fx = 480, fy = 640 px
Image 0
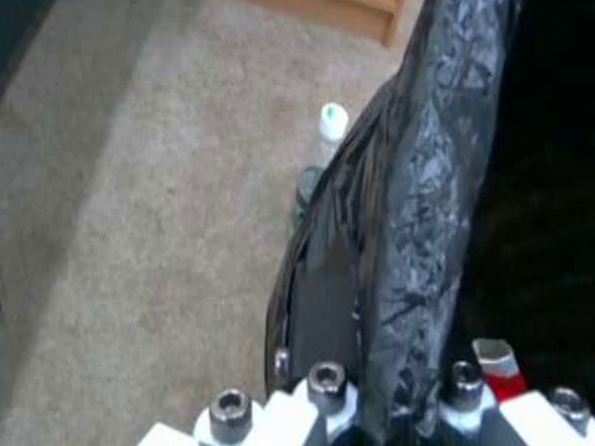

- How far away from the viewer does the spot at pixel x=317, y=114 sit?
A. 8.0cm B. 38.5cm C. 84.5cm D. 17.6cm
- C
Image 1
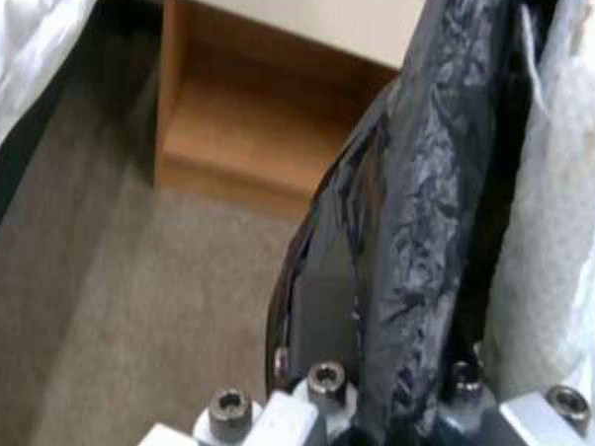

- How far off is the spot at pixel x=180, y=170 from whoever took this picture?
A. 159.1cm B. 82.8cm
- B
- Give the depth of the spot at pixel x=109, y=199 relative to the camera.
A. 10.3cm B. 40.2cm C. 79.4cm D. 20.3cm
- C
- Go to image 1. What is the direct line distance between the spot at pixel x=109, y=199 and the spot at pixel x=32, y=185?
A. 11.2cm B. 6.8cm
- A
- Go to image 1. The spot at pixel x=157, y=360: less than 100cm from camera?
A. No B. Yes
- B
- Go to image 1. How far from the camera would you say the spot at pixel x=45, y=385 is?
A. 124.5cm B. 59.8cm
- B
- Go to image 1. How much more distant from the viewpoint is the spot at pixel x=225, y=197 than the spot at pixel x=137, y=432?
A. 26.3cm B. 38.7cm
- A
